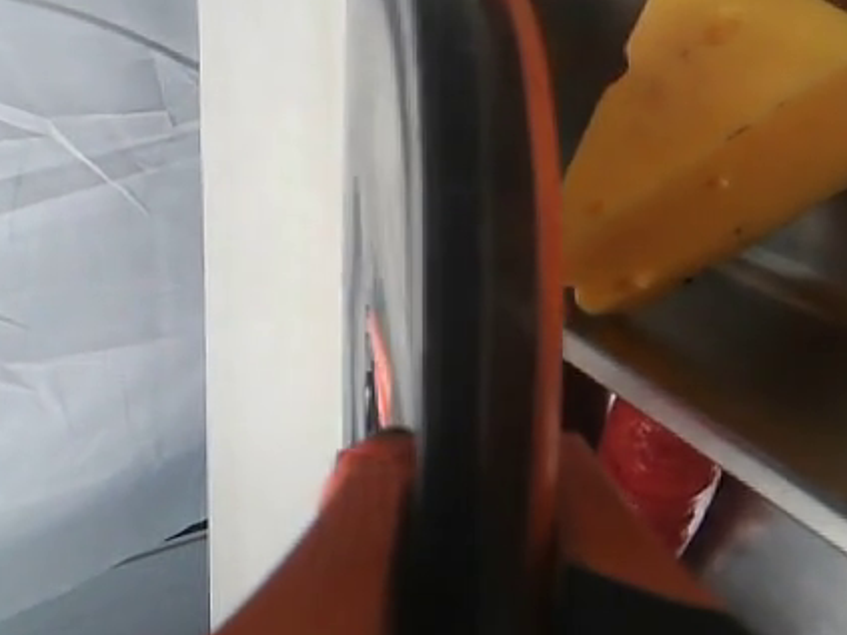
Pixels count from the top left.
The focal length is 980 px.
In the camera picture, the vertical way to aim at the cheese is up.
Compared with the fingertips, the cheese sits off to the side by 46 millimetres to the right.
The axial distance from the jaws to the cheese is 57 millimetres.
